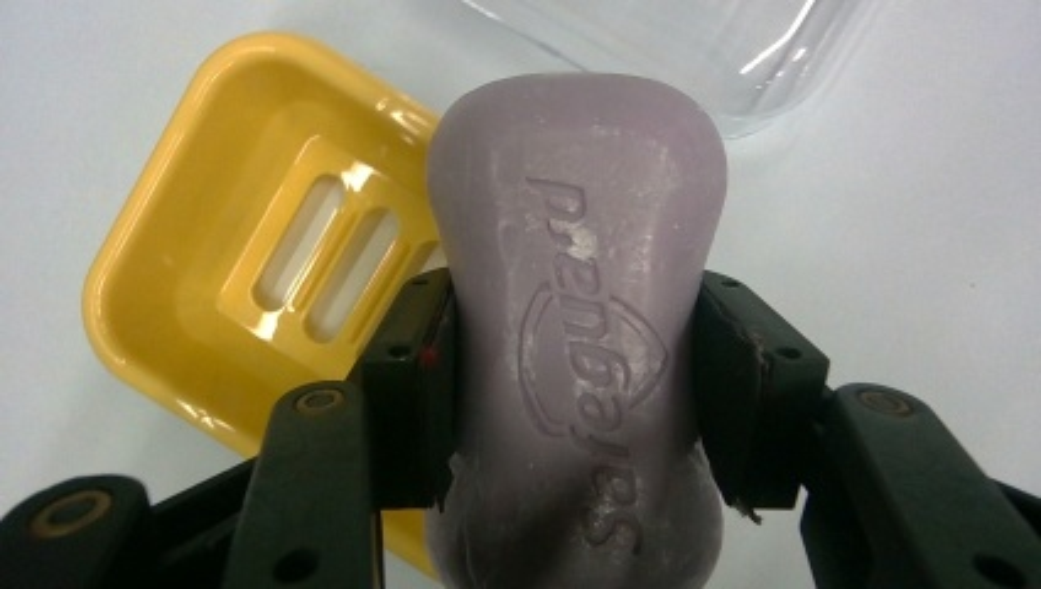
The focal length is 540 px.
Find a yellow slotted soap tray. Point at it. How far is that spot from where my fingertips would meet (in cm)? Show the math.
Where the fingertips would meet: pixel (566, 330), depth: about 11.4 cm
Yellow slotted soap tray: pixel (273, 236), depth: about 14.8 cm
Forward = object depth - fingertip depth = 14.8 - 11.4 = 3.4 cm
Right of the fingertips: about -7.8 cm
Down from the fingertips: about -2.4 cm
Straight-line distance = sqrt(forward^2 + right^2 + down^2) = sqrt(3.4^2 + (-7.8)^2 + (-2.4)^2) = 8.8 cm
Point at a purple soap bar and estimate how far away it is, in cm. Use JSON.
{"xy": [575, 173], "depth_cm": 8.0}
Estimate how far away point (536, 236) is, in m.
0.08
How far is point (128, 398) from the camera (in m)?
0.17
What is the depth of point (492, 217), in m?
0.08
